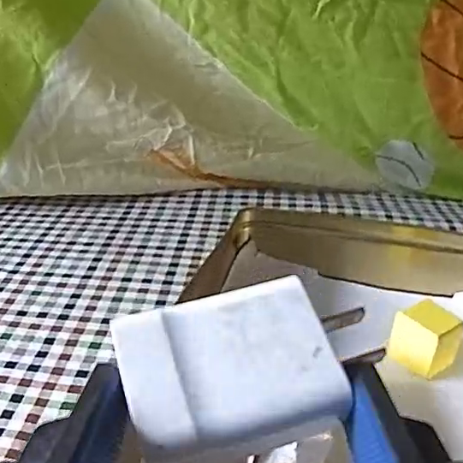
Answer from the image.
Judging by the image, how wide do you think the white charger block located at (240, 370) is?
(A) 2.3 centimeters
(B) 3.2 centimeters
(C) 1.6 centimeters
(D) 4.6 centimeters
(D)
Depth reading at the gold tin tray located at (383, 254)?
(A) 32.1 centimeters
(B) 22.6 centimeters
(A)
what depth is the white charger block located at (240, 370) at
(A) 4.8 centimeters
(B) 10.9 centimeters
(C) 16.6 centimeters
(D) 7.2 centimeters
(B)
